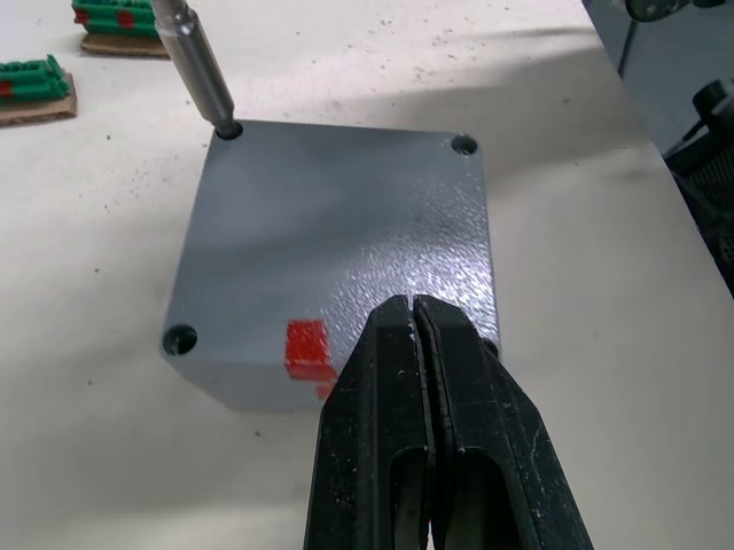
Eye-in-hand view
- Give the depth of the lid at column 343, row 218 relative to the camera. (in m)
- 0.116 m
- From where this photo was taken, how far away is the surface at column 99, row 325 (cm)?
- 15.5 cm
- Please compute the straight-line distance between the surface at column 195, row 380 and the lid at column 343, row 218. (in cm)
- 5.5 cm
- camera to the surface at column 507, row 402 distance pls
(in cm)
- 6.5 cm
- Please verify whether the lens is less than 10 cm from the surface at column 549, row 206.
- No
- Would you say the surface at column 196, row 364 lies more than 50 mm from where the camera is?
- Yes
